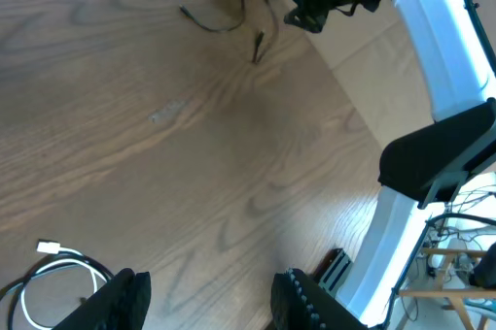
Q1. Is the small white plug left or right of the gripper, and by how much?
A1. Left 22.6 cm

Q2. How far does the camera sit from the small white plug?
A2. Roughly 43.0 cm

